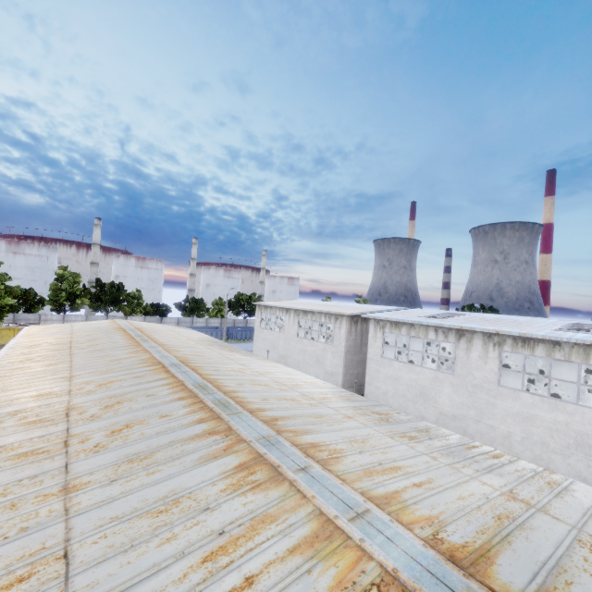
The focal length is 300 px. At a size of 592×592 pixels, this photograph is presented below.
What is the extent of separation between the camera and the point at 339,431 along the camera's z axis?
792 cm

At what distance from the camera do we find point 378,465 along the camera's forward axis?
20.5ft

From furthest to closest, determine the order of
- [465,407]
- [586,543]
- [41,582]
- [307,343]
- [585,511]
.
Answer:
[307,343] > [465,407] > [585,511] > [586,543] > [41,582]

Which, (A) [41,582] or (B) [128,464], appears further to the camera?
(B) [128,464]

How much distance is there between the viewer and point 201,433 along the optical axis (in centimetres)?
693

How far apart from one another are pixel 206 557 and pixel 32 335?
23.6 m

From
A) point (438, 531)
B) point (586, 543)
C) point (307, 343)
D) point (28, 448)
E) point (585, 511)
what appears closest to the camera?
point (438, 531)

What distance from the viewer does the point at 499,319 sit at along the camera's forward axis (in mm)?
21125

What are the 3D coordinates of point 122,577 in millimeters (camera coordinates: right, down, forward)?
(-2102, 3414, 3588)

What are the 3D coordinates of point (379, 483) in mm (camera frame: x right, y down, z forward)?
(1560, 3490, 5516)

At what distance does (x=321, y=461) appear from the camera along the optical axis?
6.00 meters

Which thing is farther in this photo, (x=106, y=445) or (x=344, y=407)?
(x=344, y=407)

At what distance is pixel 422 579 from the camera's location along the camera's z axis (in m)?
3.51

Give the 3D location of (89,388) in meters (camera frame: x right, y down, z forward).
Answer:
(-6.94, 3.12, 9.93)

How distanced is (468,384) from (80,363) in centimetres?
2086

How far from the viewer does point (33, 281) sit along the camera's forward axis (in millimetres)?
67375

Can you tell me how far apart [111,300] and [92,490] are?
54.4 m

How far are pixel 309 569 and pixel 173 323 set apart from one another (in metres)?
58.2

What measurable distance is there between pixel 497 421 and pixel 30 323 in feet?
184

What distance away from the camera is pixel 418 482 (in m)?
5.82

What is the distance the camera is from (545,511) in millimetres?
5555

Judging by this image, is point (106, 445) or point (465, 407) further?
point (465, 407)

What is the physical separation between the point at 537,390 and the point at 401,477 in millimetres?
31075
